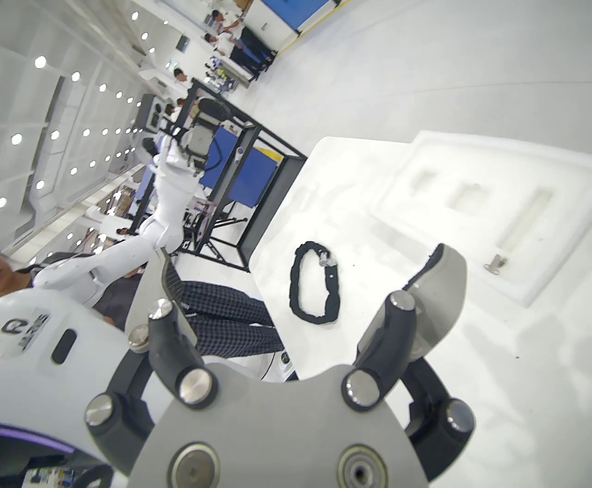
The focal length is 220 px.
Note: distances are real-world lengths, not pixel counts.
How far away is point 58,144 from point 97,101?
155.9cm

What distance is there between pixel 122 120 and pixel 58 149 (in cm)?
204.5

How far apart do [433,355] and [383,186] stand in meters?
0.361

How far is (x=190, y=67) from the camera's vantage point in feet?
19.329

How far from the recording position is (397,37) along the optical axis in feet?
6.113

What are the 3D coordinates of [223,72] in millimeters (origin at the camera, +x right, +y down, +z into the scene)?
(-1711, -4357, 5544)

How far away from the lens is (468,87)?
1.136m

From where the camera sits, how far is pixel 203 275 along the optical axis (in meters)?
3.719

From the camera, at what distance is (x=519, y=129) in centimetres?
87.0

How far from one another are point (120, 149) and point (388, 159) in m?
8.169

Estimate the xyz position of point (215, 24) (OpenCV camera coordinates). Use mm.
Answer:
(-1670, -4907, 4695)

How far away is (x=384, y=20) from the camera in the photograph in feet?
6.988

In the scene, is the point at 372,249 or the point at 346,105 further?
the point at 346,105

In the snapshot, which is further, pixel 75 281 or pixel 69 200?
pixel 69 200

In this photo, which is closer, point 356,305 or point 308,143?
point 356,305

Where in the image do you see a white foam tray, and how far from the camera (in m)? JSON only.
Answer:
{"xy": [495, 264], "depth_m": 0.282}

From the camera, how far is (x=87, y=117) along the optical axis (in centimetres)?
533.4

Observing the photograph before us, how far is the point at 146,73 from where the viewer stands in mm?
5755
